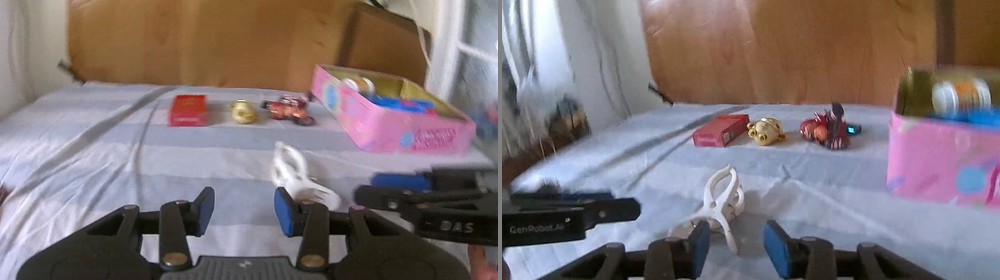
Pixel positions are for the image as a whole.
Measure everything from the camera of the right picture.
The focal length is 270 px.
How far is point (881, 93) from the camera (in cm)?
44.7
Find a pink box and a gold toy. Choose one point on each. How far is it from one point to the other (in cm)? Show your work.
Pink box: at (950, 161), depth ~ 16.8 cm
Gold toy: at (766, 131), depth ~ 35.6 cm
Gap in the image plane ~ 14.0 cm
Depth gap = 35.6 - 16.8 = 18.8 cm
Straight-line distance = sqrt(gap in the image plane**2 + depth gap**2) = sqrt(14.0**2 + 18.8**2) = 23.4 cm
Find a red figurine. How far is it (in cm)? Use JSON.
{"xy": [827, 128], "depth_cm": 30.7}
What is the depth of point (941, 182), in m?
0.18
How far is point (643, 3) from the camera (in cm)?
61.9
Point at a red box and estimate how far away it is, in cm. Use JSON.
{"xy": [720, 129], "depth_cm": 39.3}
